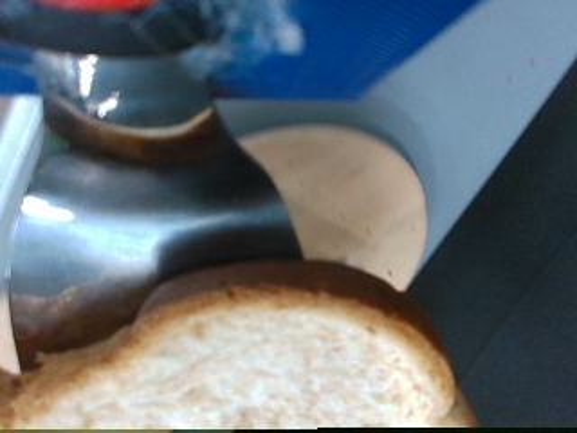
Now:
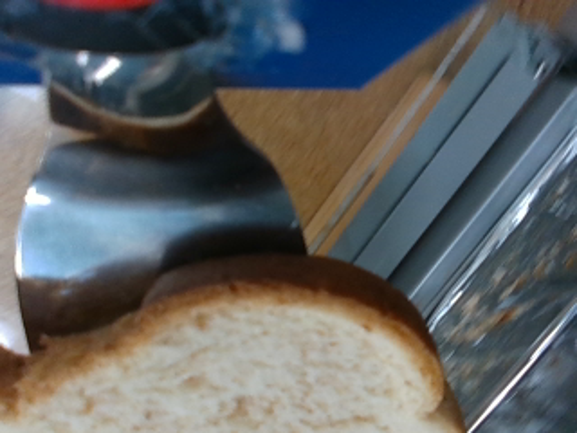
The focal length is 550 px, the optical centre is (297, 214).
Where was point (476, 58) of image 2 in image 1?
out of view
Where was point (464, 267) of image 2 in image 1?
out of view
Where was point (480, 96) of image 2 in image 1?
out of view
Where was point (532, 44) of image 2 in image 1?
out of view
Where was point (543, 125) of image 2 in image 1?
out of view
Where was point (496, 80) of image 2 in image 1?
out of view
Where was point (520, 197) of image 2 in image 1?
out of view
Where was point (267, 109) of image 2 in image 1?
out of view
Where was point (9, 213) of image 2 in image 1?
out of view
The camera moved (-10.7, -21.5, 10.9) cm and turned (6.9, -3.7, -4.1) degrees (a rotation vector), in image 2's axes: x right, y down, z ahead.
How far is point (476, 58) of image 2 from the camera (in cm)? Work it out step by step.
In image 1: out of view, so can't triangulate
Estimated depth: about 17.5 cm
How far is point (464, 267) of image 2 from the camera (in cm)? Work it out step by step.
In image 1: out of view, so can't triangulate
Estimated depth: about 18.2 cm
